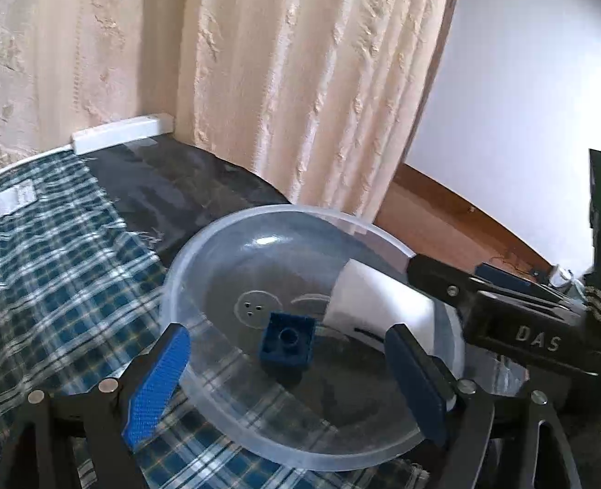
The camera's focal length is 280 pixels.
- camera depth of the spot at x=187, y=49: 0.328 metres.
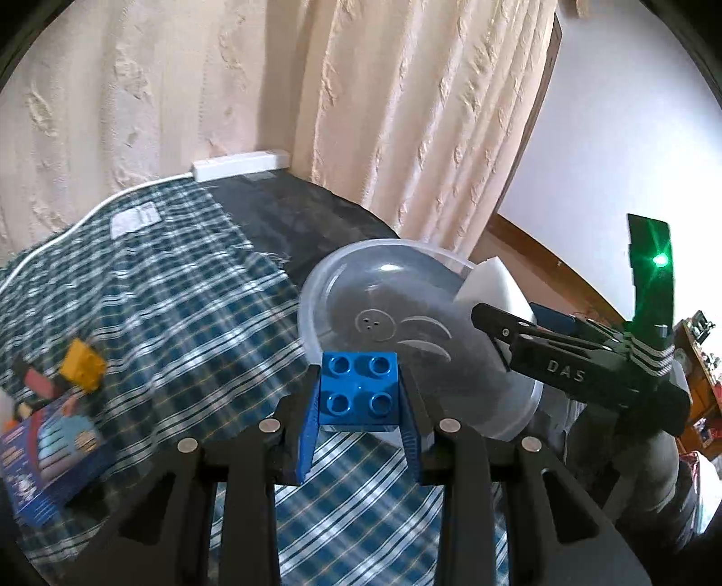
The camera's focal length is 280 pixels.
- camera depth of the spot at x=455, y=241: 1.292 metres.
